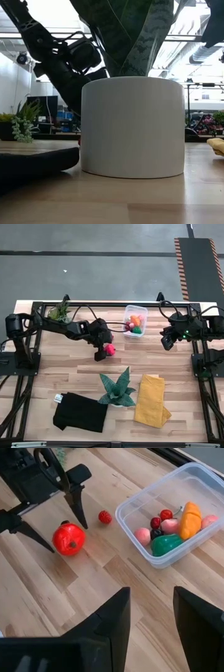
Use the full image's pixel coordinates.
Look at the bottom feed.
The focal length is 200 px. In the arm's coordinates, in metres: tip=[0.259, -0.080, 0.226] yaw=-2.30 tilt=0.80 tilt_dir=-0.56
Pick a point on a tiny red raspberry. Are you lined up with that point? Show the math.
Tiny red raspberry: at (104, 517)
Going straight down, the gripper lands at: (167, 633)
Error right in the image ~ -0.110 m
Error up in the image ~ 0.219 m
Image right, in the arm's axes = (cos(yaw), sin(yaw)) = (cos(-2.30), sin(-2.30)) = (-0.666, -0.746)
Image up, in the arm's axes = (-sin(yaw), cos(yaw)) = (0.746, -0.666)
Move = error right * image right + error up * image up = -0.110 * (-0.666, -0.746) + 0.219 * (0.746, -0.666) = (0.237, -0.064) m
New position = tip + move = (0.259, -0.080) + (0.237, -0.064) = (0.496, -0.144) m
Distance to move = sqrt(0.237**2 + (-0.064)**2) = 0.245 m
Lined up (within 0.02 m)? 0.245 >= 0.02, so no
